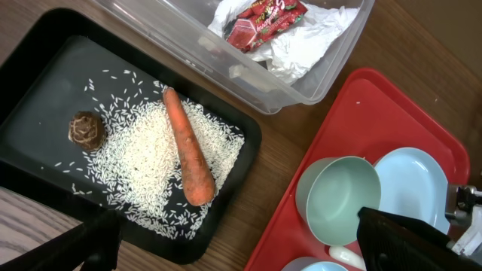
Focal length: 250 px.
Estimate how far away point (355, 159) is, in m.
0.340
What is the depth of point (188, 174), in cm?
28.1
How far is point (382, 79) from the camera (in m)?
0.394
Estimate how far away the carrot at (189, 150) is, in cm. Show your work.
True size ≈ 13.8 cm
Edge pixels: (175, 91), (203, 203)
Size in the image = √((203 − 175)² + (203 − 91)²) = 115 px
Distance from the camera = focal length × true size / size in the image = 250 × 13.8 / 115 = 30.0 cm
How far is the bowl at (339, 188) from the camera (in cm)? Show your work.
True size ≈ 12.0 cm
Edge pixels: (295, 200), (379, 200)
Size in the image = 379 − 295 = 84 px
Distance from the camera = focal length × true size / size in the image = 250 × 12.0 / 84 = 35.7 cm
